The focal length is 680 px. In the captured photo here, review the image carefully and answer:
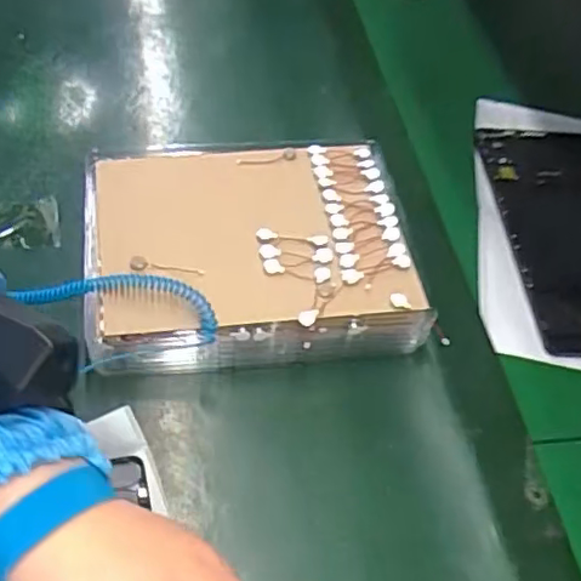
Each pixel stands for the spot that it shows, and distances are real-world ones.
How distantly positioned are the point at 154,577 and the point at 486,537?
0.211 meters

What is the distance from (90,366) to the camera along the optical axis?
0.391 metres

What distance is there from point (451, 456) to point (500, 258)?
0.180m

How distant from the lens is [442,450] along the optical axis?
0.410m

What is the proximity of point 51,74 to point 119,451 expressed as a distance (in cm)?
37.9

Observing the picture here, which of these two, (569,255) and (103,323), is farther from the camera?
(569,255)

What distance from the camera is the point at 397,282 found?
0.439m

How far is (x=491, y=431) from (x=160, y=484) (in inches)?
7.95

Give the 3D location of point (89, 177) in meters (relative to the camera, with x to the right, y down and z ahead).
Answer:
(-0.148, -0.082, 0.494)

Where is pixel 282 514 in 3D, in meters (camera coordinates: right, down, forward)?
(-0.005, 0.129, 0.381)

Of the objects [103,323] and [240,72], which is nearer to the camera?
[103,323]

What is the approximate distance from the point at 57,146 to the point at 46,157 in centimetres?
1.4

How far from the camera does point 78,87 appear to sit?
0.577 metres

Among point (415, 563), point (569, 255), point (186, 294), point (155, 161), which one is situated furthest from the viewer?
point (569, 255)

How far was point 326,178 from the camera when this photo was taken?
1.623 ft

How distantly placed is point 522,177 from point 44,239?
1.269 ft

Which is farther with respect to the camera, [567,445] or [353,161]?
[353,161]

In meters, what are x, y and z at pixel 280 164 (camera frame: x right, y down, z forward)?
(-0.009, -0.091, 0.507)

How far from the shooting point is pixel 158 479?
1.215ft

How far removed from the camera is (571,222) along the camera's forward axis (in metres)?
0.561

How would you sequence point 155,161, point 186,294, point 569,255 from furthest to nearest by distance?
point 569,255 > point 155,161 > point 186,294

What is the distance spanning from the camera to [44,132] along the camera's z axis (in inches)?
21.97

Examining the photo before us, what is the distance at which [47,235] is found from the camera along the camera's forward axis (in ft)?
1.603
